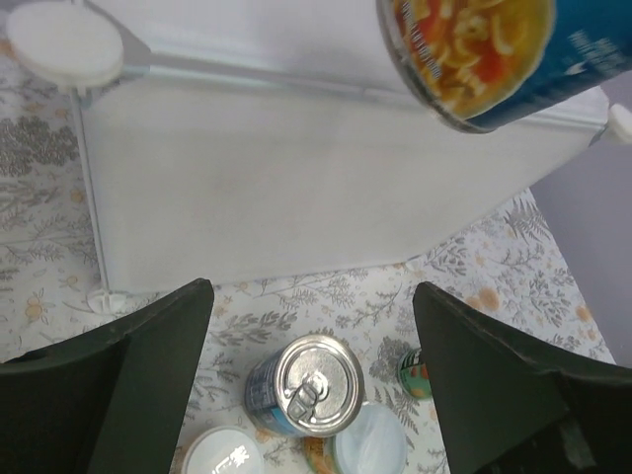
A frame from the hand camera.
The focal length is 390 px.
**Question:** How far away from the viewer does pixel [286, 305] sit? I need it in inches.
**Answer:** It's roughly 19 in from the lens.

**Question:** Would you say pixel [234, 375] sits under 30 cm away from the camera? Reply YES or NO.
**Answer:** NO.

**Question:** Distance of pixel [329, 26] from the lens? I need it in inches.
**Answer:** Approximately 9 in.

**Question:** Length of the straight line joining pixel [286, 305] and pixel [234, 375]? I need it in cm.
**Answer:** approx 10 cm

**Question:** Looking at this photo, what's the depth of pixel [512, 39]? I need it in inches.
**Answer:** Roughly 4 in.

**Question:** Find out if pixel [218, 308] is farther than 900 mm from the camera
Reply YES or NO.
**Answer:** NO.

